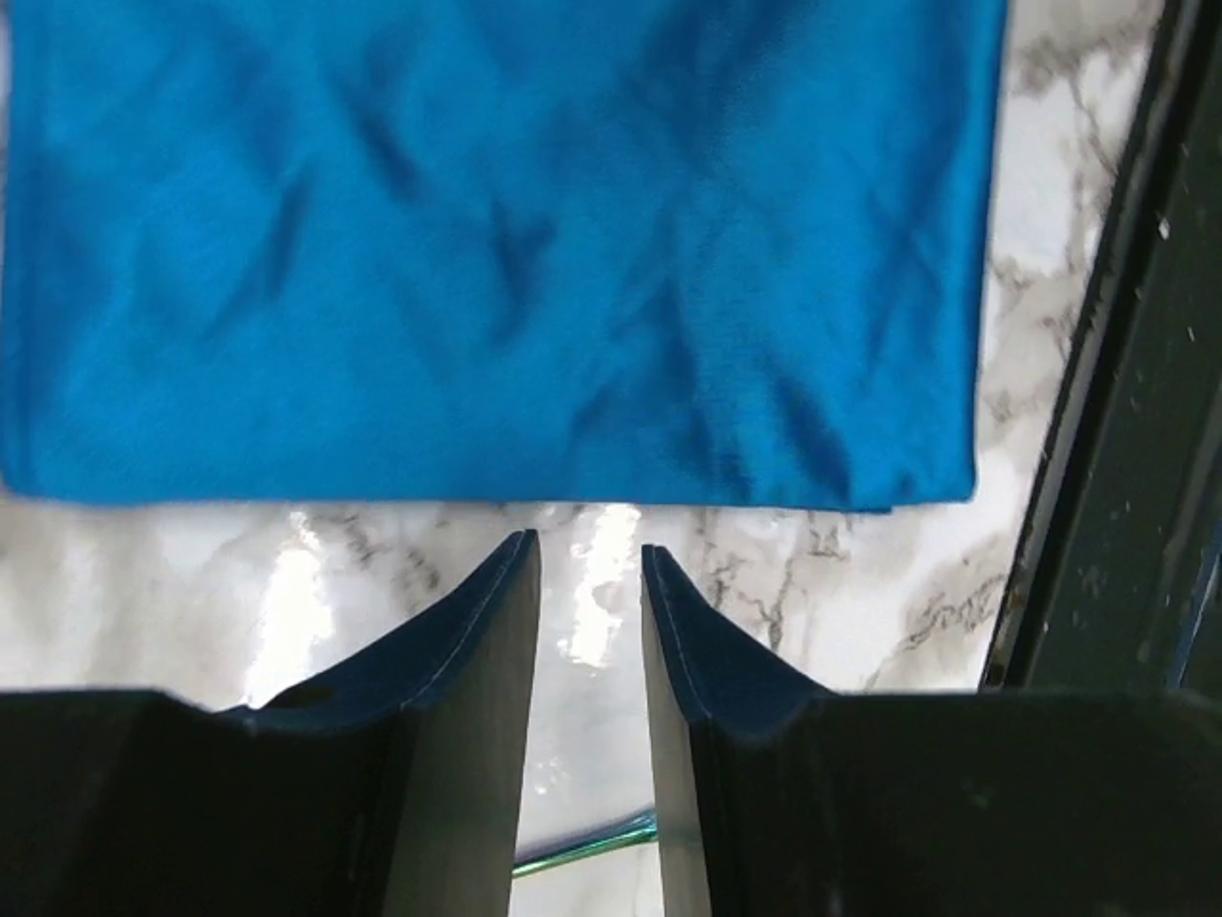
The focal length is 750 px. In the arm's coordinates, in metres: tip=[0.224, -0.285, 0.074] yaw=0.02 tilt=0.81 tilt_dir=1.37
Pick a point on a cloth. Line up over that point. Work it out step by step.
Cloth: pixel (340, 249)
Spot straight below the gripper: (546, 518)
Error right in the picture ≈ -0.050 m
Error up in the picture ≈ 0.069 m
Picture right, in the arm's axes = (cos(yaw), sin(yaw)) = (cos(0.02), sin(0.02)) = (1.000, 0.020)
Picture up, in the arm's axes = (-sin(yaw), cos(yaw)) = (-0.020, 1.000)
Move = error right × picture right + error up × picture up = -0.050 × (1.000, 0.020) + 0.069 × (-0.020, 1.000) = (-0.051, 0.068) m
Target = tip + move = (0.224, -0.285) + (-0.051, 0.068) = (0.173, -0.217) m
Length of the move = √((-0.051)² + 0.068²) = 0.085 m
Lined up already (within 0.02 m)? 0.085 ≥ 0.02, so no
